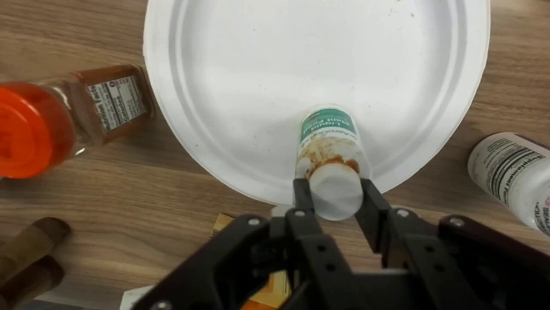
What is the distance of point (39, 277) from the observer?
27.6 centimetres

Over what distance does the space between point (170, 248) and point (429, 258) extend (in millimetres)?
253

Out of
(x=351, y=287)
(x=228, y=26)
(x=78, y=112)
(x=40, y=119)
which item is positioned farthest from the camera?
(x=228, y=26)

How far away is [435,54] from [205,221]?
0.725ft

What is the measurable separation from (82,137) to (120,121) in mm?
37

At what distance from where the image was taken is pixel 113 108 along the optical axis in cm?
19.2

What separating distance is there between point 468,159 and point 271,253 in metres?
0.199

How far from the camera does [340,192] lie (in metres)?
0.153

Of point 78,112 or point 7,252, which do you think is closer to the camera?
point 78,112

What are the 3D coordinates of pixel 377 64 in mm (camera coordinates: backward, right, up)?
(-222, 71, 65)

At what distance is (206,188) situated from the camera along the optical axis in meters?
0.268

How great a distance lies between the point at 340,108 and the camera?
0.229 m

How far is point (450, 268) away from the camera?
0.089 meters

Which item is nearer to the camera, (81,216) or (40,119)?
(40,119)

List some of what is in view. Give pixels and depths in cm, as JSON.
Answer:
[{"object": "small bottle", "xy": [330, 129], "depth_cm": 18.7}, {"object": "round white plate", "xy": [275, 55], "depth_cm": 22.4}]

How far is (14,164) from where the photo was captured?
0.480 ft

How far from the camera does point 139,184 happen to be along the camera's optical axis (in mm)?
270

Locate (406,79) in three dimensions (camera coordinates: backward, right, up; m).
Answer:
(-0.222, 0.092, 0.054)
